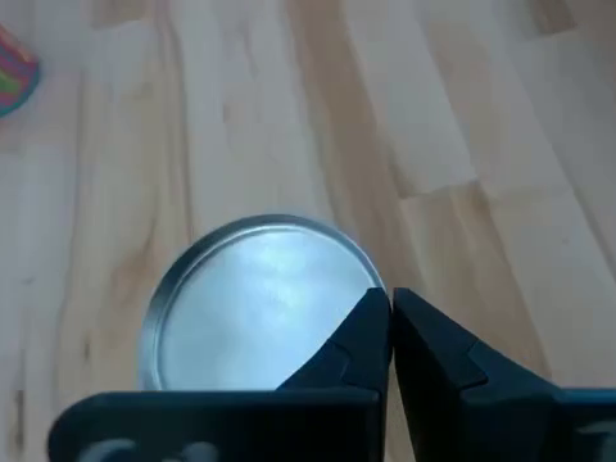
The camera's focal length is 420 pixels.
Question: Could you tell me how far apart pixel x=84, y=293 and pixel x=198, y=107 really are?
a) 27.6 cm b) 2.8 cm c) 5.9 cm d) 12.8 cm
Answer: d) 12.8 cm

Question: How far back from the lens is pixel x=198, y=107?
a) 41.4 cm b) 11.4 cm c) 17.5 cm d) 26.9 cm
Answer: d) 26.9 cm

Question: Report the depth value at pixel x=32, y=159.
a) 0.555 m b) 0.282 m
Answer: b) 0.282 m

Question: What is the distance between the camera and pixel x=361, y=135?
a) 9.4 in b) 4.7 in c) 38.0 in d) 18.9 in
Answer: a) 9.4 in

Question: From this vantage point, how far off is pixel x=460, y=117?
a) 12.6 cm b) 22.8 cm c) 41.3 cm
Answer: b) 22.8 cm

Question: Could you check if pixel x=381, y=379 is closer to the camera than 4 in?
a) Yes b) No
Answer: a) Yes

